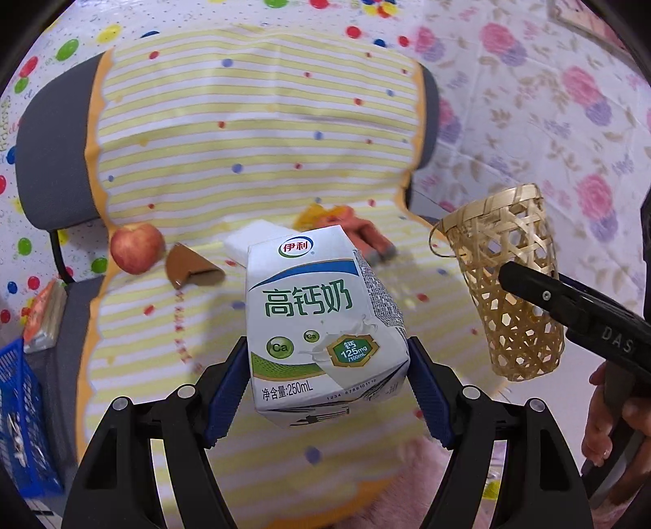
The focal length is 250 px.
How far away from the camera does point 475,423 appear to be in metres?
0.056

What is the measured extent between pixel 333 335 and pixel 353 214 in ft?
0.947

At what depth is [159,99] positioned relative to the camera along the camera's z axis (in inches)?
8.21

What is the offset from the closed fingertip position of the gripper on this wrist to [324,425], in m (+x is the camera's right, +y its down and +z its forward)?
(-0.002, 0.083, 0.045)

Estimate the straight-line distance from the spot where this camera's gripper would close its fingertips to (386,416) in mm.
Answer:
101

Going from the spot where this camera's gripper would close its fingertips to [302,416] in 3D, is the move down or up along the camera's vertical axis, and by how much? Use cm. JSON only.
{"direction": "down", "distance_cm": 2.7}

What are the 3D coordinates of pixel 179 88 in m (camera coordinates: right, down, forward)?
(-0.193, -0.246, 0.214)

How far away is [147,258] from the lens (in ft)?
0.906

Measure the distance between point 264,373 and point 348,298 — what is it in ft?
0.180

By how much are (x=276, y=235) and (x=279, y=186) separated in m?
0.110

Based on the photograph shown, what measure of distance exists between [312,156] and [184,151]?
0.198 m

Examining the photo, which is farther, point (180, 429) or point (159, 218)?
point (159, 218)

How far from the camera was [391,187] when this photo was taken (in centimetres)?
49.2

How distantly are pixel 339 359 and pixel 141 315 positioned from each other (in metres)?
0.252

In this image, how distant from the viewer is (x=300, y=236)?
15.5 centimetres

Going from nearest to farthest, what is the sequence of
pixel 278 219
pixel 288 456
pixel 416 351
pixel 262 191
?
pixel 416 351
pixel 288 456
pixel 262 191
pixel 278 219

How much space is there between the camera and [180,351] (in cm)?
20.0

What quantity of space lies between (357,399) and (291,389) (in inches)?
1.30

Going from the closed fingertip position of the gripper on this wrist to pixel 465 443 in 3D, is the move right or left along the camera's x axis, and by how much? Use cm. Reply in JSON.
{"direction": "right", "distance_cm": 3.7}

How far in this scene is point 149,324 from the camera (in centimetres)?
22.0

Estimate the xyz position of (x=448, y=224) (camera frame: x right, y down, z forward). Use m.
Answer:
(0.084, -0.038, 0.159)

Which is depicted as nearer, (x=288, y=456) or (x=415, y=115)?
(x=288, y=456)

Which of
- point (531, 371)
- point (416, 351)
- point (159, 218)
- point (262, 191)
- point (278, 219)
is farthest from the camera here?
point (278, 219)

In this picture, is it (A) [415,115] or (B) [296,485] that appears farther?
(A) [415,115]

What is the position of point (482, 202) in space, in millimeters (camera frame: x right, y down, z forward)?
(101, -49, 135)

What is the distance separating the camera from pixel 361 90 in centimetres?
34.1

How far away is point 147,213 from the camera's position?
0.291 m
